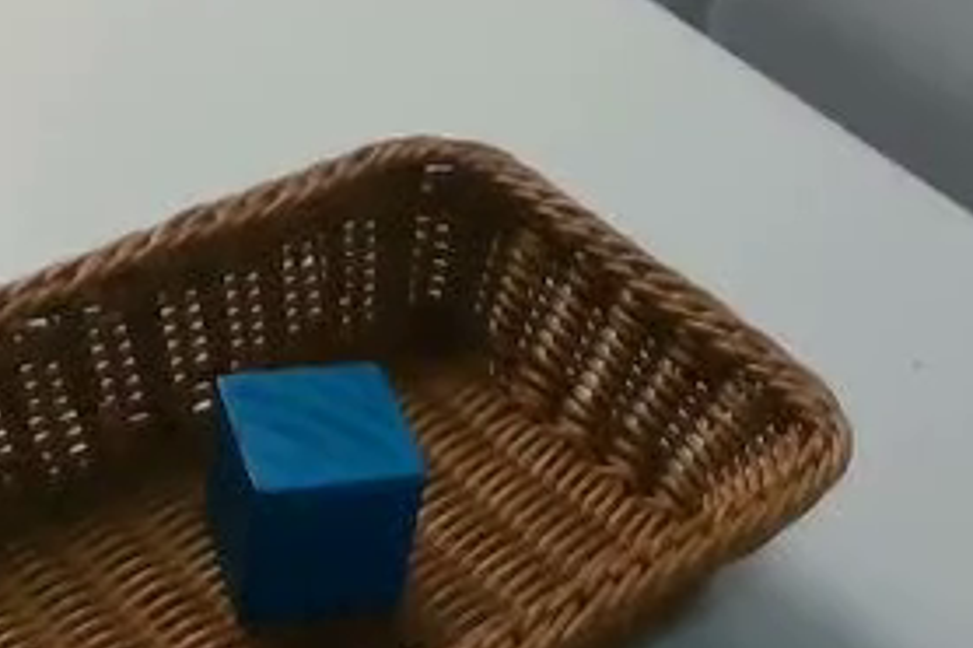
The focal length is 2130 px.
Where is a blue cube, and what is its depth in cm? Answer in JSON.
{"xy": [313, 474], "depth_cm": 57.8}
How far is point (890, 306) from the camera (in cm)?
78.6
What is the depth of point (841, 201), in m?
0.836
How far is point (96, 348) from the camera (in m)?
0.639
